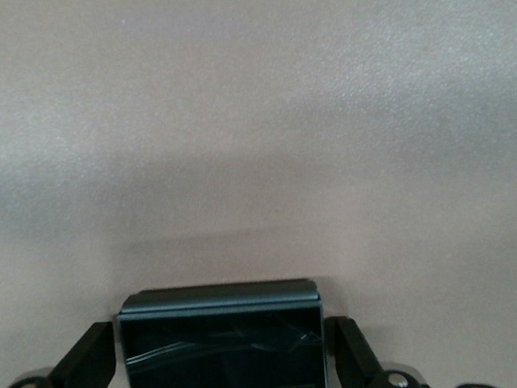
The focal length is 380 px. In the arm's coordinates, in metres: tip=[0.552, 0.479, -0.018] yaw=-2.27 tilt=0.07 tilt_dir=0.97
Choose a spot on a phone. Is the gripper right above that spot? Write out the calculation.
Phone: at (223, 354)
Where the gripper would land: (225, 327)
Error right in the picture ≈ 0.003 m
Error up in the picture ≈ 0.005 m (as if seen from straight overhead; perspective puts the point's pixel below the landing spot)
Picture right, in the arm's axes = (cos(yaw), sin(yaw)) = (cos(-2.27), sin(-2.27)) = (-0.644, -0.765)
Picture up, in the arm's axes = (-sin(yaw), cos(yaw)) = (0.765, -0.644)
Move = error right · picture right + error up · picture up = 0.003 · (-0.644, -0.765) + 0.005 · (0.765, -0.644) = (0.002, -0.006) m
Goal = tip + move = (0.552, 0.479) + (0.002, -0.006) = (0.554, 0.473) m
Length of the move = √(0.002² + (-0.006)²) = 0.006 m
Lined up (within 0.02 m)? 0.006 < 0.02, so yes
